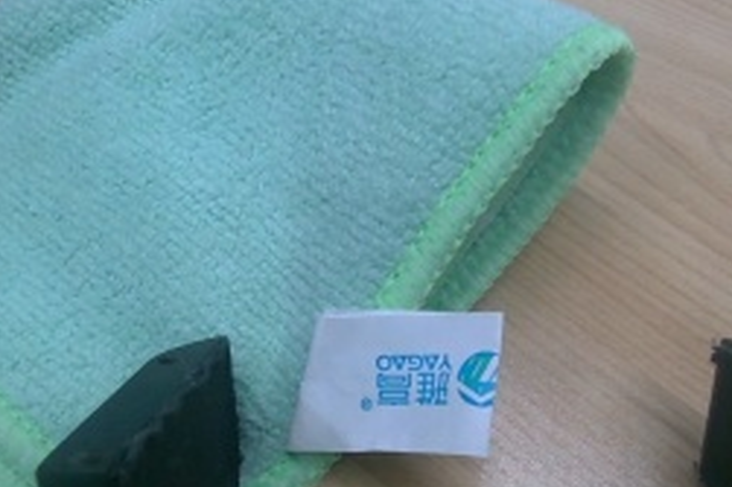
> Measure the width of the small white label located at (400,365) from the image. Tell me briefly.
To fit around the small white label located at (400,365), the fingers should spread 1.8 cm.
